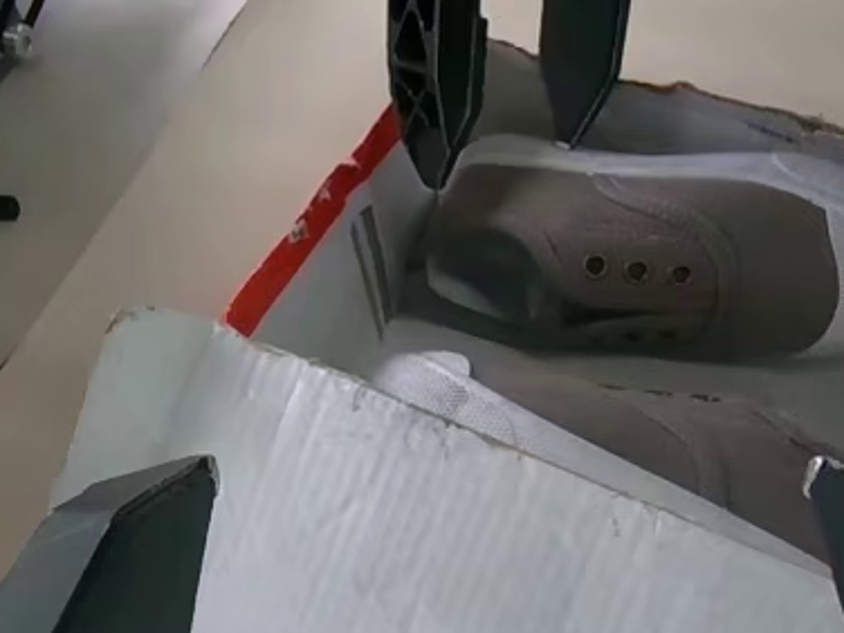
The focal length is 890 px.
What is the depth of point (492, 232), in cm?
27.9
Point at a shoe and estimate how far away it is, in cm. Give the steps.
Position in the image: (694, 257)
Edge pixels: (663, 354), (674, 155)
Span in the image = sqrt((674 - 663)**2 + (354 - 155)**2) = 199 px
Actual span ~ 6.4 cm
Distance = focal length * actual span / span in the image = 890 * 6.4 / 199 = 28.6 cm
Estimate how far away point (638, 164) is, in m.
0.270
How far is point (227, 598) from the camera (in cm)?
22.2
